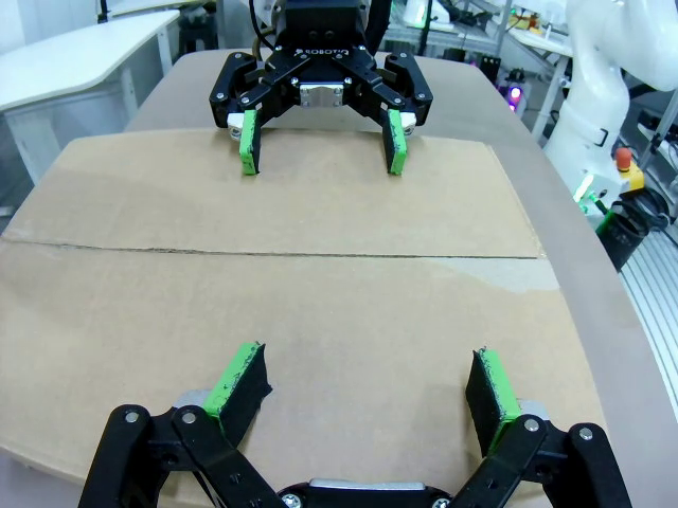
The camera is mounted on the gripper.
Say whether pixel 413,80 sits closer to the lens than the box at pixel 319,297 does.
No
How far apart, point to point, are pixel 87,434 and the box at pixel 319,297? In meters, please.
0.119
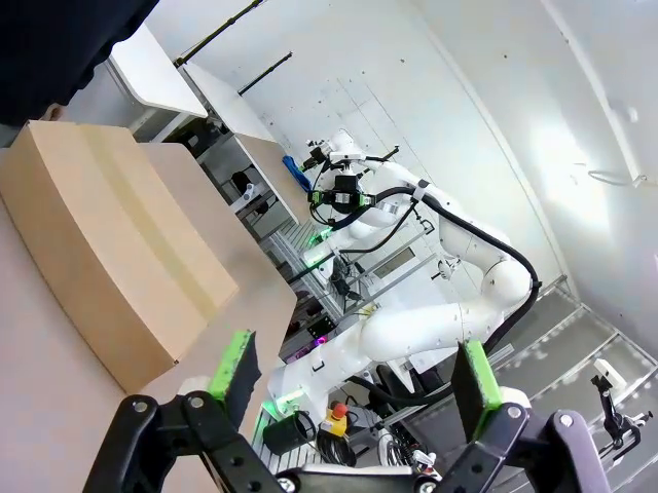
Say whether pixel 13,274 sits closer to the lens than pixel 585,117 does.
Yes
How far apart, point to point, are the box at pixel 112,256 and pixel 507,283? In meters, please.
0.698
